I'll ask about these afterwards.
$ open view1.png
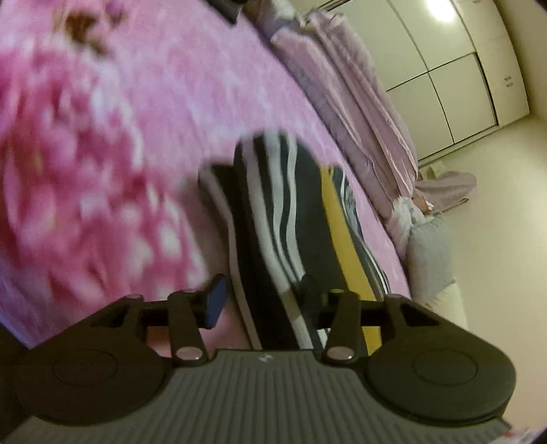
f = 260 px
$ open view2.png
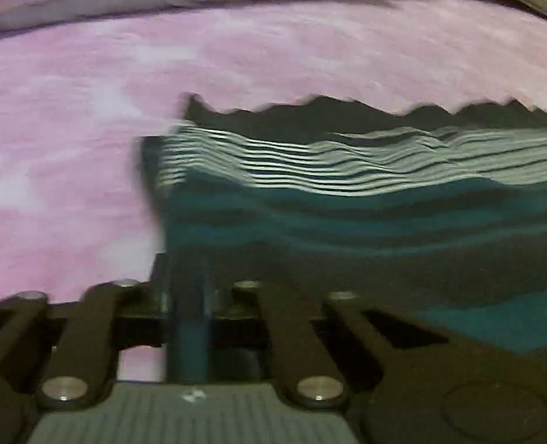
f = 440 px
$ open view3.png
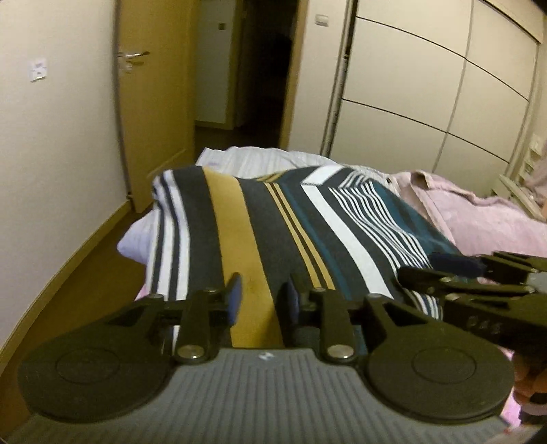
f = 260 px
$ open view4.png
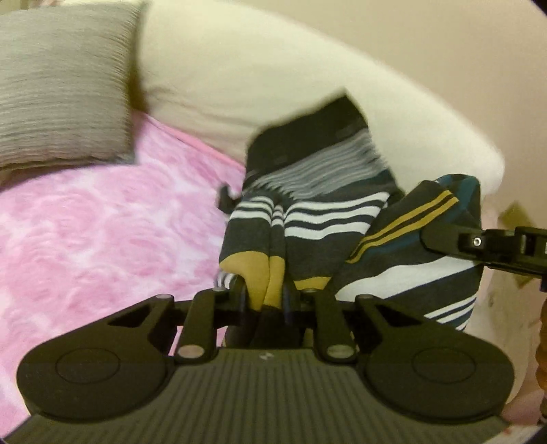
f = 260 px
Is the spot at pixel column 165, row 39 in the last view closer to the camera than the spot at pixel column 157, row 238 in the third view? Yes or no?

No.

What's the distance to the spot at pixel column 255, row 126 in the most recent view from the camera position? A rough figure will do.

Roughly 411 millimetres.

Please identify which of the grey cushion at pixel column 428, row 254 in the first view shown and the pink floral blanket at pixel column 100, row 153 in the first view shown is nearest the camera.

The pink floral blanket.

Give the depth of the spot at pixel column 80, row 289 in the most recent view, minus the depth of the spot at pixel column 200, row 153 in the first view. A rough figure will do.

76 millimetres.

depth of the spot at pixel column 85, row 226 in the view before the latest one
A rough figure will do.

Roughly 1163 millimetres.

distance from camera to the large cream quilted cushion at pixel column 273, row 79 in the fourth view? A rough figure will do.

Roughly 374 millimetres.

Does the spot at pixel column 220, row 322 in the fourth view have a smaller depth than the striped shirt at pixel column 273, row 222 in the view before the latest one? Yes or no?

Yes.

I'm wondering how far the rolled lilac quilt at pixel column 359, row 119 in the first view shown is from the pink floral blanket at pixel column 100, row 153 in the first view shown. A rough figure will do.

Roughly 788 millimetres.

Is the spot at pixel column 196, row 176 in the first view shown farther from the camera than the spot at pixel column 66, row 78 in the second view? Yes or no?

No.

